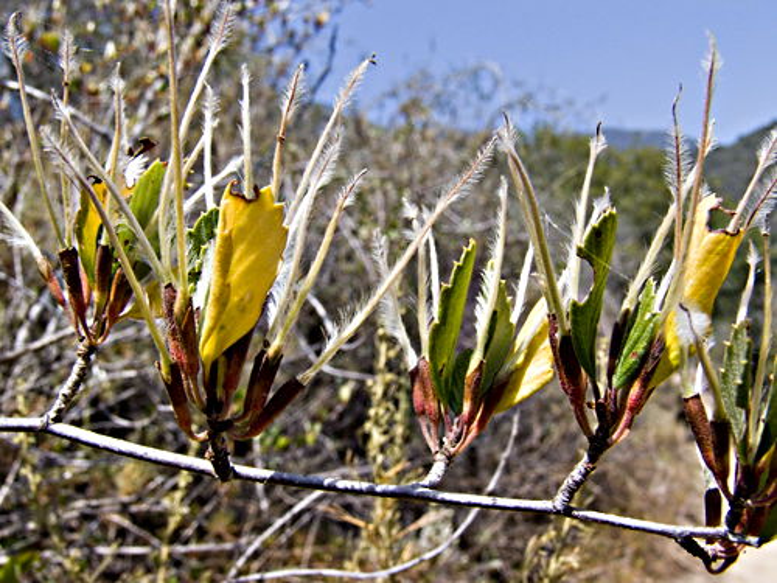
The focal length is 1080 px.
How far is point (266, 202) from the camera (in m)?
0.110
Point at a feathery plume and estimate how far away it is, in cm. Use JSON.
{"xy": [392, 303], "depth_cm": 13.0}
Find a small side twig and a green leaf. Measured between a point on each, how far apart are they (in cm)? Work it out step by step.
Small side twig: at (72, 384), depth: about 13.1 cm
Green leaf: at (595, 296), depth: about 11.6 cm
Gap across the image: about 6.2 cm
Depth gap = 13.1 - 11.6 = 1.5 cm
Distance = sqrt(gap across the image^2 + depth gap^2) = sqrt(6.2^2 + 1.5^2) = 6.4 cm
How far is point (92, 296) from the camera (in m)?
0.133
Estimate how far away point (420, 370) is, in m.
0.129
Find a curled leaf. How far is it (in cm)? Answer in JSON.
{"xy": [241, 269], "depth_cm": 11.2}
